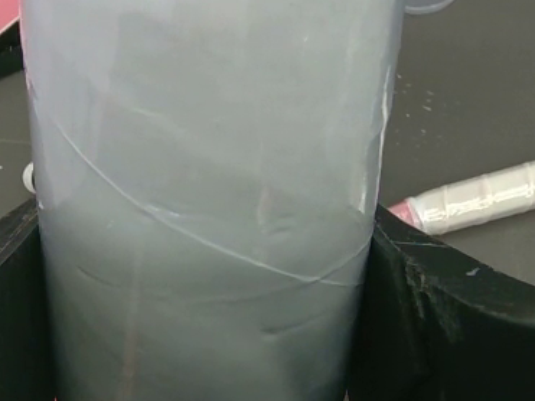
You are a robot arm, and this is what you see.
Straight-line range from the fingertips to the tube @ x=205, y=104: 80 millimetres.
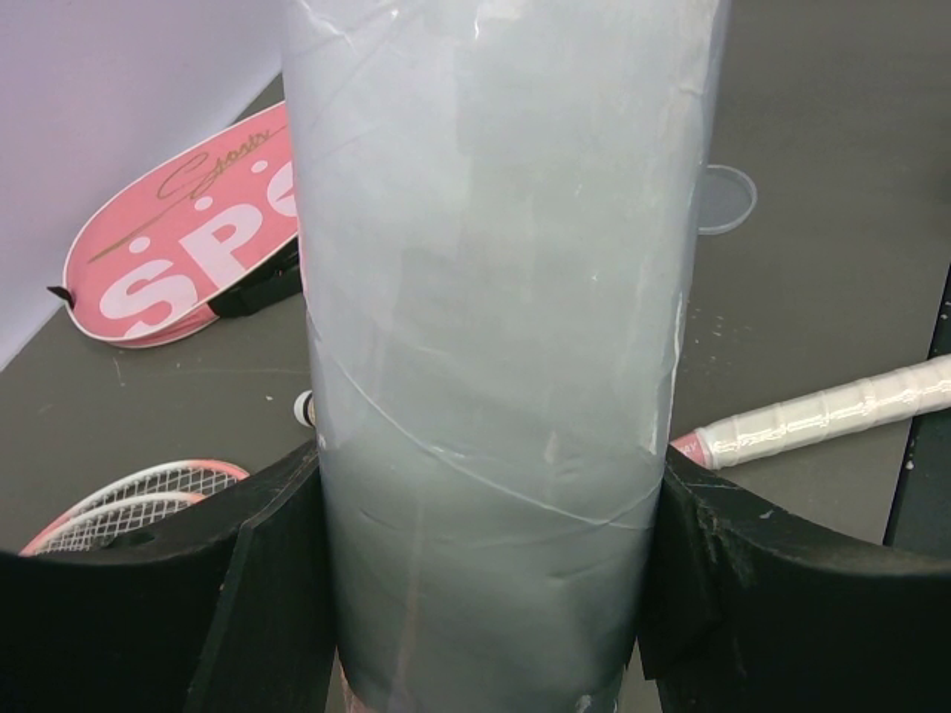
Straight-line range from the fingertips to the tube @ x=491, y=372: 78 millimetres.
